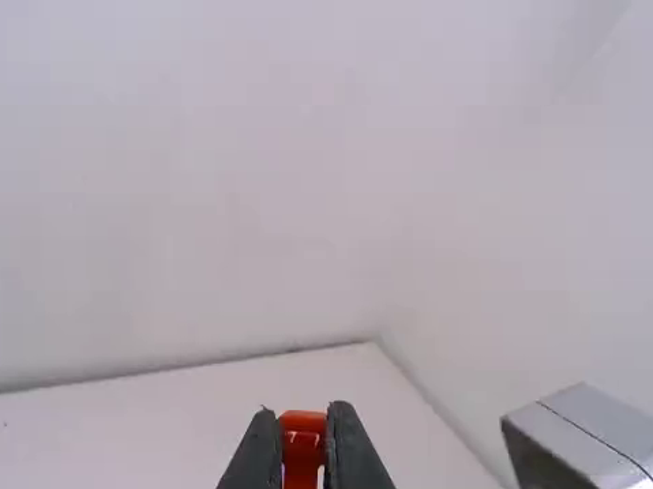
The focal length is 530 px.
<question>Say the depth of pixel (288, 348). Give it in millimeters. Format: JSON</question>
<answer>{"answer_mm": 855}</answer>
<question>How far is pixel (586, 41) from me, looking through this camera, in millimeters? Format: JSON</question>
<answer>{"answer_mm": 865}</answer>
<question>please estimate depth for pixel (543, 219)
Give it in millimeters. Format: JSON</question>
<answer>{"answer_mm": 894}</answer>
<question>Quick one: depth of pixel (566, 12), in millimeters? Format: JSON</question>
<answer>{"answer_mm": 773}</answer>
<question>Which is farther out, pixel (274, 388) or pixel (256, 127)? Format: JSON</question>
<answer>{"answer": "pixel (274, 388)"}</answer>
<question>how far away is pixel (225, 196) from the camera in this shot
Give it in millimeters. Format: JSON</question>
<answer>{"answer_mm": 558}</answer>
